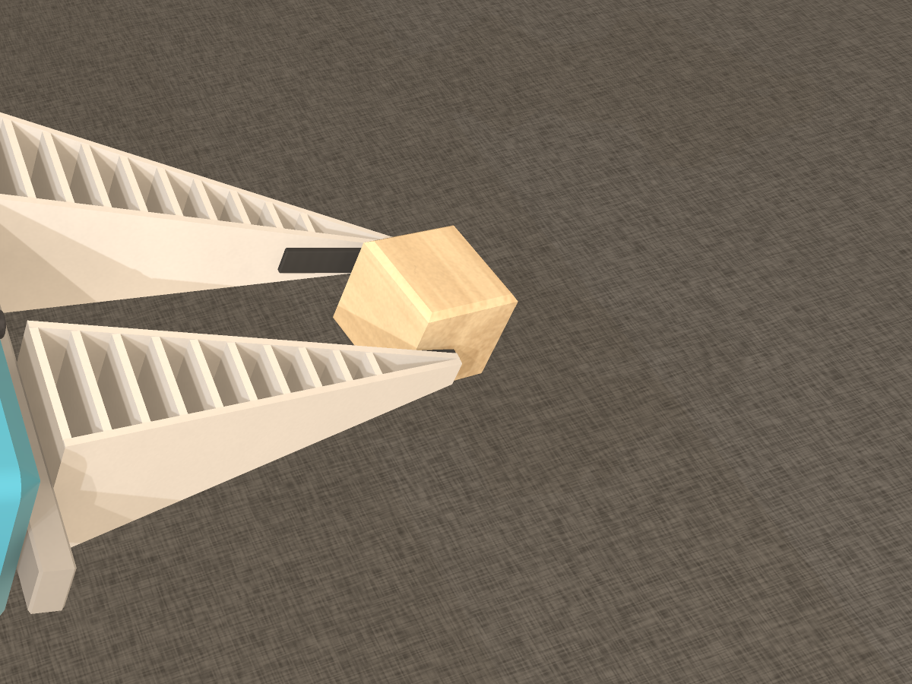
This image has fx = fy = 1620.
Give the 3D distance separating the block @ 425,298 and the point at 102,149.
71 mm
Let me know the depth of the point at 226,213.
336 mm
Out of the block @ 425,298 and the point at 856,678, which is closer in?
the block @ 425,298
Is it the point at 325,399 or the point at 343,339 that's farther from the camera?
the point at 343,339
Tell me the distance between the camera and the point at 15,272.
312 mm
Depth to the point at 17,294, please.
316 mm
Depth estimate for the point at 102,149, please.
324 mm
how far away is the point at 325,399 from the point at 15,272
66 mm
